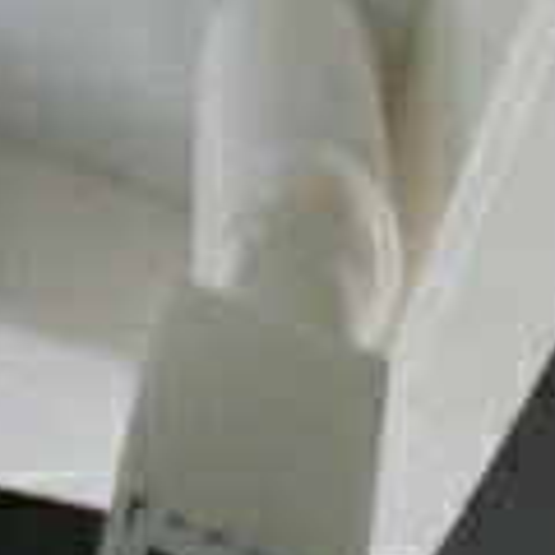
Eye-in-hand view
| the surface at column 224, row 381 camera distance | 9 cm. |
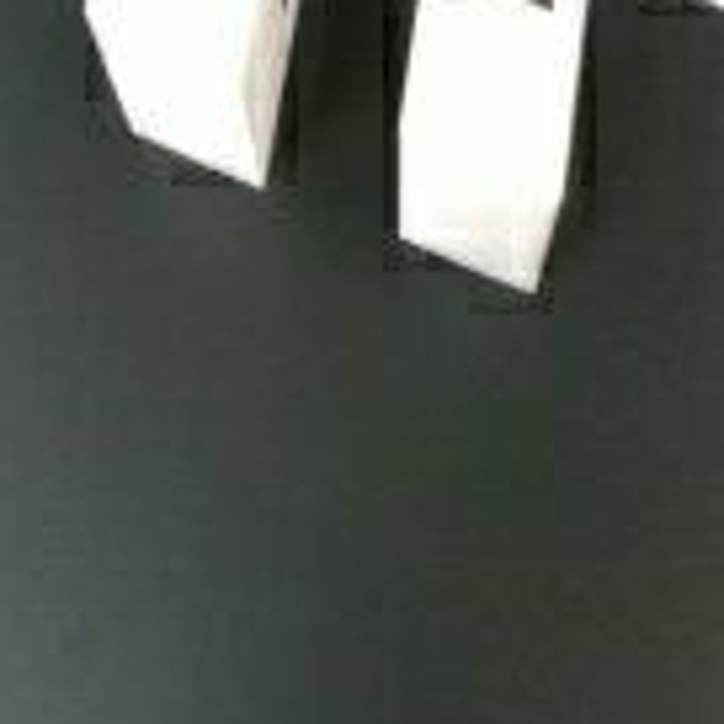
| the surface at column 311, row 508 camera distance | 18 cm. |
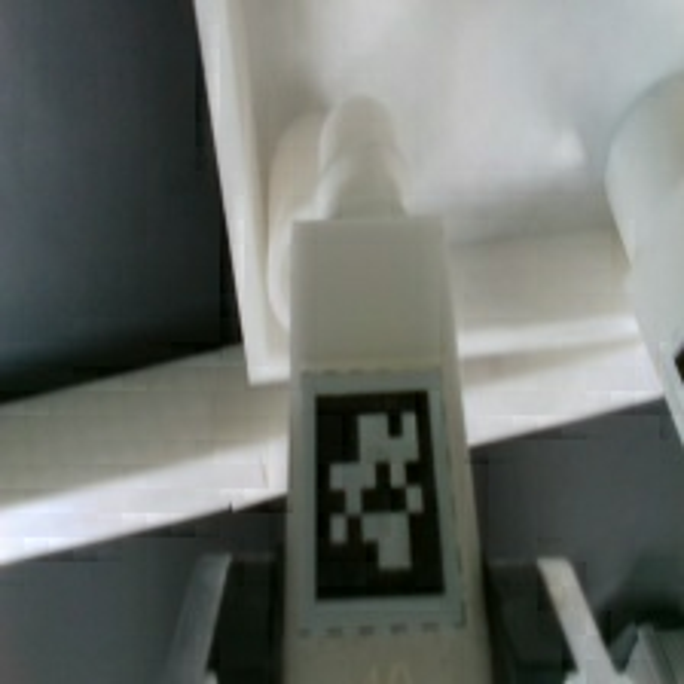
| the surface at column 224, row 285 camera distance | 18 cm. |
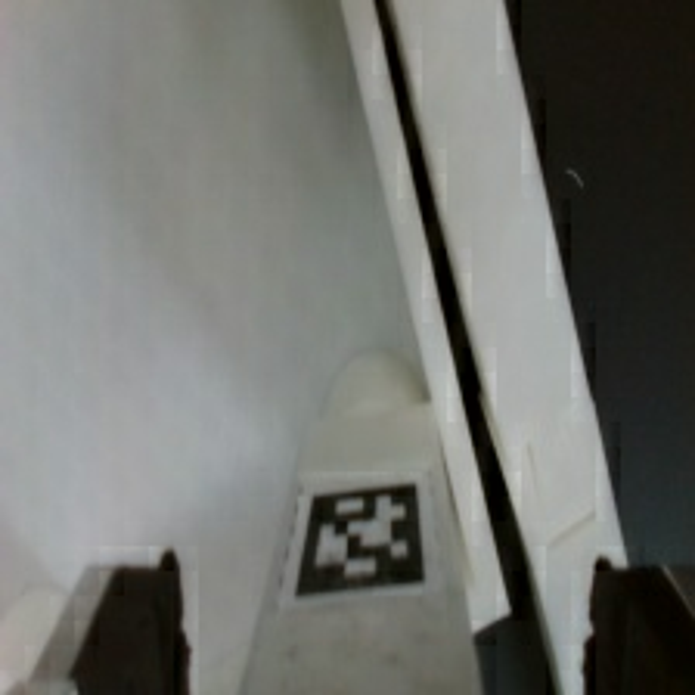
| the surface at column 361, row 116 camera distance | 13 cm. |
